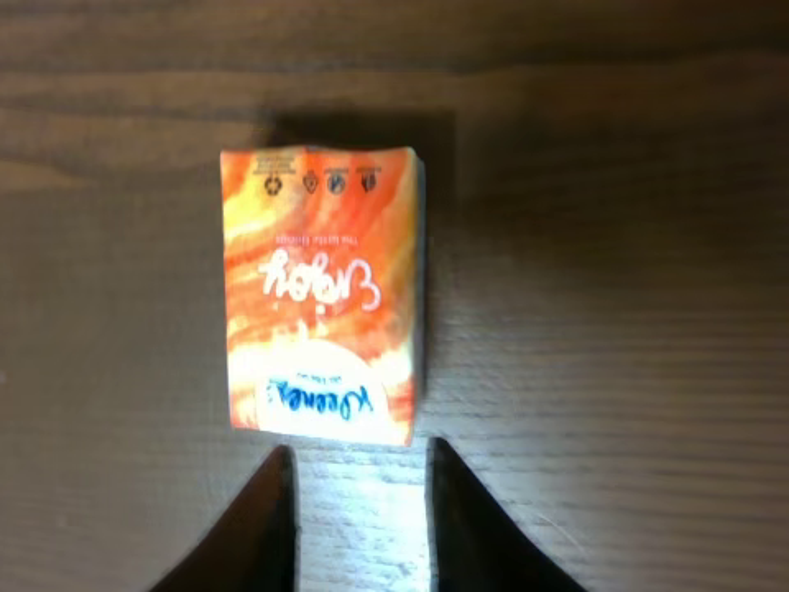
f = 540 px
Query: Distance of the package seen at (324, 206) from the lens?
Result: About 130 mm from the camera.
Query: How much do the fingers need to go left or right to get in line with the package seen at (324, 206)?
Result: I'd say 6 mm to the left.
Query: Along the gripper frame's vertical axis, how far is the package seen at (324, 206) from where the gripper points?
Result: You need 36 mm up.
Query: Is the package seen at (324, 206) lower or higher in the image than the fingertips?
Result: In the image, the package seen at (324, 206) appears higher than the fingertips.
